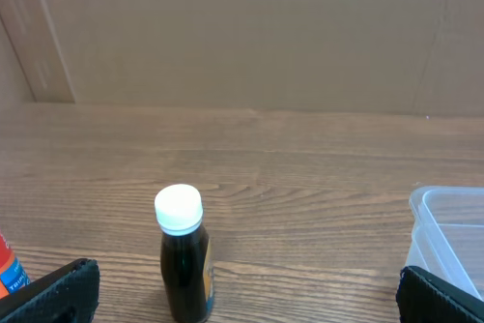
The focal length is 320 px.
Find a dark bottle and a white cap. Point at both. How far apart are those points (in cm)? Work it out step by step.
Dark bottle: pixel (186, 271), depth ≈ 20.8 cm
White cap: pixel (179, 207), depth ≈ 19.6 cm
Gap in the image plane ≈ 4.4 cm
Depth gap = 20.8 - 19.6 = 1.2 cm
Total distance = √(gap in the image plane² + depth gap²) = √(4.4² + 1.2²) = 4.6 cm
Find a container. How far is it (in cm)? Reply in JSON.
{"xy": [483, 233], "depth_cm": 23.8}
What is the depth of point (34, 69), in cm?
60.8
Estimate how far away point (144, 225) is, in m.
0.339
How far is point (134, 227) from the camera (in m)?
0.337
